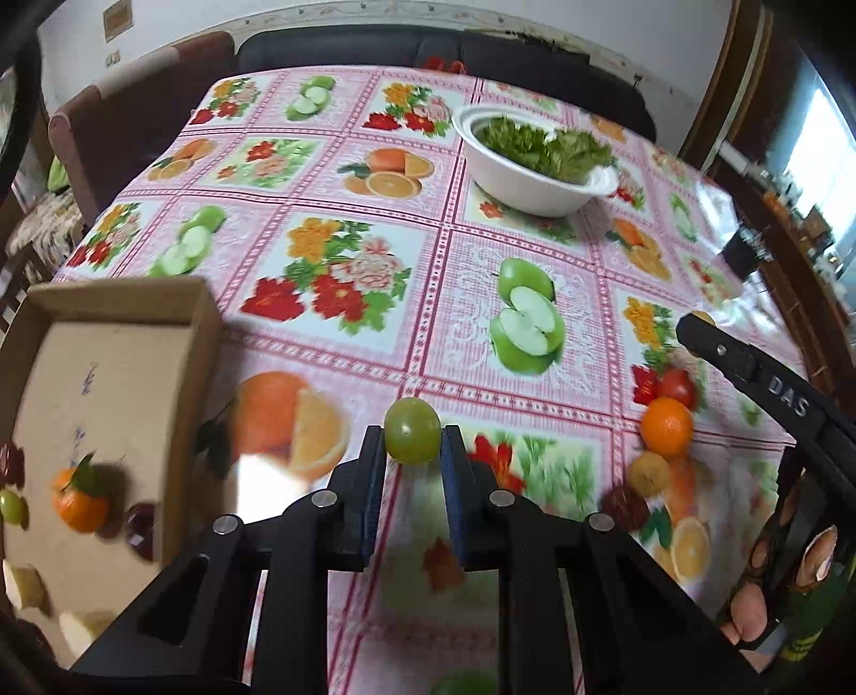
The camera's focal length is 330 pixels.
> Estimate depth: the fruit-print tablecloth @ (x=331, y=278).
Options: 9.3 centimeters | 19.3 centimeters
19.3 centimeters
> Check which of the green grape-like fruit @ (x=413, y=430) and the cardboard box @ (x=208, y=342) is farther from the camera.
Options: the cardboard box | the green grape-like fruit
the cardboard box
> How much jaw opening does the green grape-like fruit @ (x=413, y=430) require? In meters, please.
0.020 meters
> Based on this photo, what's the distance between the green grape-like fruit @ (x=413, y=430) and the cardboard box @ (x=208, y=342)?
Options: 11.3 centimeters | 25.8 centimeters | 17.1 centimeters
11.3 centimeters
